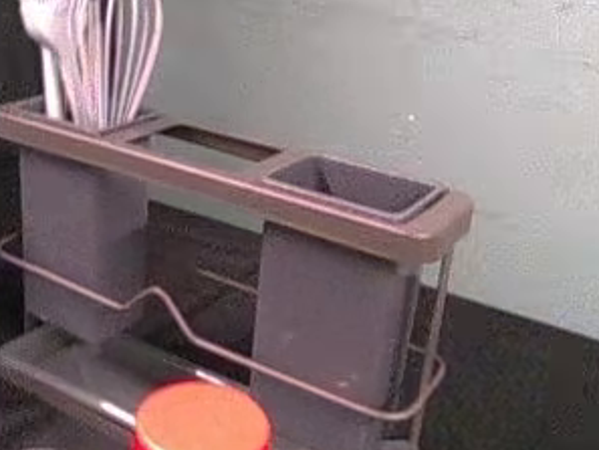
- I need to know: is the point at (204, 247) over 30 centimeters from the camera? Answer yes or no.
- yes
- distance from camera to the point at (178, 356)? A rough figure will do.
- 50 centimeters
- distance from the point at (178, 356) to the point at (573, 77)? A rough figure will do.
- 52 centimeters
- Checking: how far is the point at (374, 111) from the point at (204, 247)? A rough figure will do.
- 35 centimeters
- Compute the norm of the vector from the point at (513, 79) to the point at (549, 283). A rough figure will do.
- 22 centimeters
- What is the distance between the camera and the point at (573, 77)? A rough figure will do.
- 82 centimeters
- Answer this for the image: the point at (513, 79) closer to the camera than the point at (236, 414)? Answer yes or no.
- no
- Guess how far the point at (549, 283) is from the lens. A rough figure will do.
- 90 centimeters
